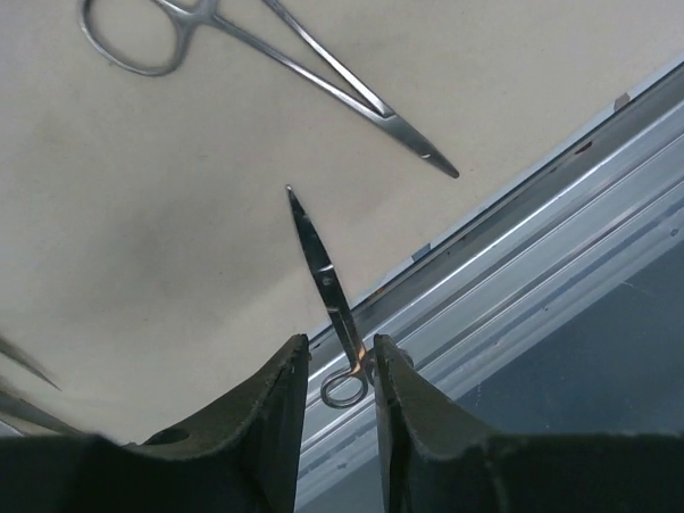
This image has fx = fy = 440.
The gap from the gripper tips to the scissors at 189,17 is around 11.0 cm.
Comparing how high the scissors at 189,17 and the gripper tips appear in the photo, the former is higher.
